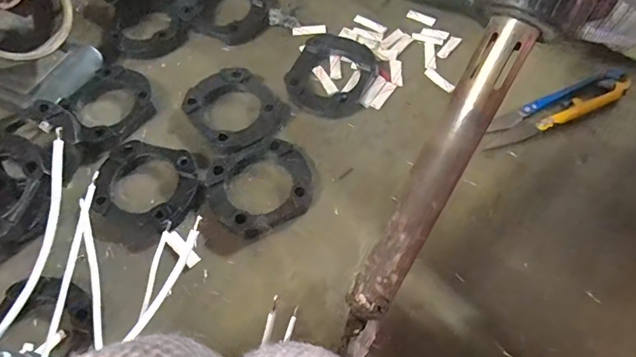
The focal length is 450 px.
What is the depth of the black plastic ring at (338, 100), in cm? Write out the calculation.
Opposite edges: (286, 73), (362, 108)
Actual span ≈ 5.4 cm
Apparent span = √((362 - 286)² + (108 - 73)²) = 84 px
Depth = focal length × actual span / apparent span = 450 × 5.4 / 84 = 28.9 cm
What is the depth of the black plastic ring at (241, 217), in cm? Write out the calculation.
Opposite edges: (212, 211), (308, 163)
Actual span ≈ 6.0 cm
Apparent span = √((308 - 212)² + (211 - 163)²) = 107 px
Depth = focal length × actual span / apparent span = 450 × 6.0 / 107 = 25.2 cm
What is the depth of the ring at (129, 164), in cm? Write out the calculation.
Opposite edges: (98, 171), (196, 195)
Actual span ≈ 5.7 cm
Apparent span = √((196 - 98)² + (195 - 171)²) = 101 px
Depth = focal length × actual span / apparent span = 450 × 5.7 / 101 = 25.4 cm
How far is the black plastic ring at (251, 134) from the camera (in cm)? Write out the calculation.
Opposite edges: (204, 78), (262, 139)
Actual span ≈ 5.2 cm
Apparent span = √((262 - 204)² + (139 - 78)²) = 84 px
Depth = focal length × actual span / apparent span = 450 × 5.2 / 84 = 27.9 cm
